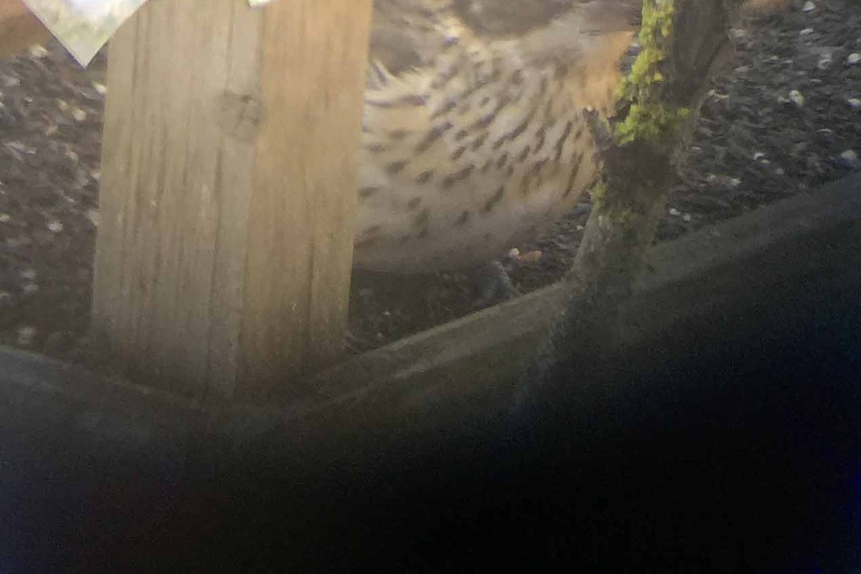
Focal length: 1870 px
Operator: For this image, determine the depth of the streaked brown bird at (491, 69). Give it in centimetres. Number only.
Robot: 54.3
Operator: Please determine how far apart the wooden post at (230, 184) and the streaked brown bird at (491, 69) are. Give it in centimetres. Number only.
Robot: 16.3
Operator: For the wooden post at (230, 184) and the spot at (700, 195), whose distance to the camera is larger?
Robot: spot at (700, 195)
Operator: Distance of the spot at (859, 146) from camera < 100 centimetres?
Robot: Yep.
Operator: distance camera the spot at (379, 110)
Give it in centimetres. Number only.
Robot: 50.6
